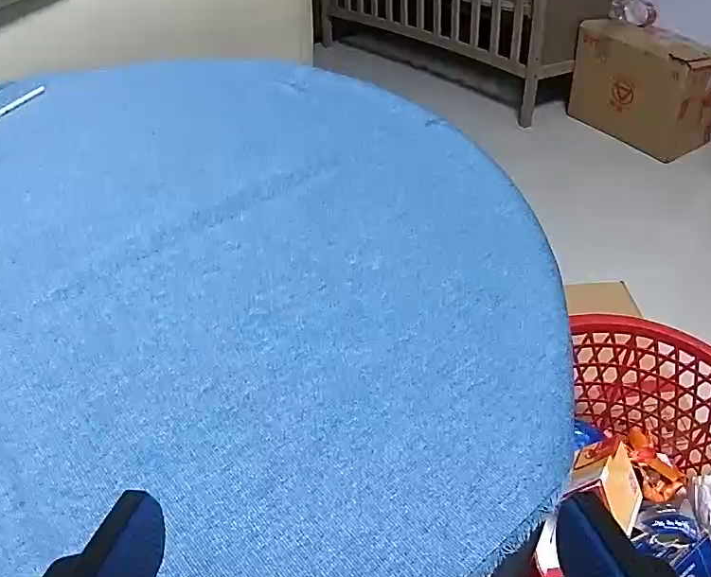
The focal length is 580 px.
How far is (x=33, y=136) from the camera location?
0.554 metres

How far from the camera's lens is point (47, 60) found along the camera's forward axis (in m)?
0.706

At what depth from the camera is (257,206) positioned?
1.338ft

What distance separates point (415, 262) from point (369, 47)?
253.3 cm

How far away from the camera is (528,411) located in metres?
0.265

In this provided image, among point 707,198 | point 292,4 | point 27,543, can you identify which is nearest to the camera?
point 27,543

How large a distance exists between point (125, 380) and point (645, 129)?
1.973 metres

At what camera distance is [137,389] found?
28.0 cm

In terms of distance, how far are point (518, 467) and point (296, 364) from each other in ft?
0.395

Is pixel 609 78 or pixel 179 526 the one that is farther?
pixel 609 78

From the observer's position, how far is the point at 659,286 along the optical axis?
1.297m

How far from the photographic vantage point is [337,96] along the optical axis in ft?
1.856

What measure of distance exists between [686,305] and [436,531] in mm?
1274

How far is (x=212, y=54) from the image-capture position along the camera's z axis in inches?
33.58

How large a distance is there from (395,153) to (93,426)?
1.024 feet

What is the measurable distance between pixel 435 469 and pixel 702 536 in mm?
206

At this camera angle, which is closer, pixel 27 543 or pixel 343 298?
pixel 27 543

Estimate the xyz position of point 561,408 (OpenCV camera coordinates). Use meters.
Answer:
(0.100, 0.057, 0.265)

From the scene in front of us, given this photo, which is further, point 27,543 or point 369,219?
point 369,219

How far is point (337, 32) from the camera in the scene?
2.743 metres

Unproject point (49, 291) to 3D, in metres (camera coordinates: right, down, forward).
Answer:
(-0.200, -0.001, 0.344)

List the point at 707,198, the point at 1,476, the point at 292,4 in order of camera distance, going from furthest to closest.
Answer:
the point at 707,198 → the point at 292,4 → the point at 1,476

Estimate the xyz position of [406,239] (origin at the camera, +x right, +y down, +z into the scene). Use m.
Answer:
(0.033, -0.031, 0.371)
